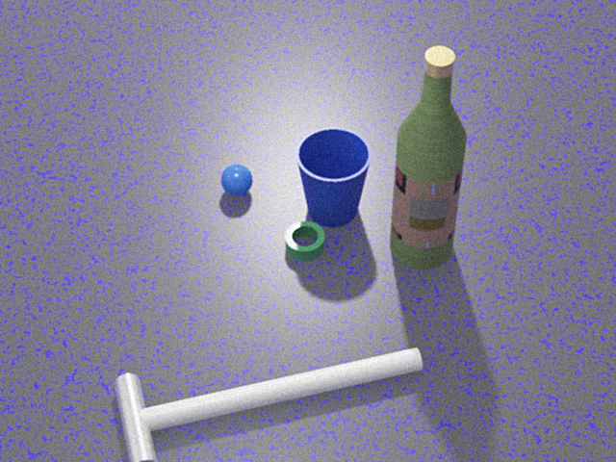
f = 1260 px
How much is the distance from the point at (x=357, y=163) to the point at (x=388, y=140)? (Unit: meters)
0.12 metres

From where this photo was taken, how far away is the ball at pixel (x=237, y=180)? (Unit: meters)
1.55 metres

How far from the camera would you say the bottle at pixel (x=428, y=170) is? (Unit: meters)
1.37 metres

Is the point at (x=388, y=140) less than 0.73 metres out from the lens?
no

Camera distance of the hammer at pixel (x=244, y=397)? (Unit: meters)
1.35 metres

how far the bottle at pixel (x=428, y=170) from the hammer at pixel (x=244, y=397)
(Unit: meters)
0.31 metres

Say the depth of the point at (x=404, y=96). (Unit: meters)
1.69 metres

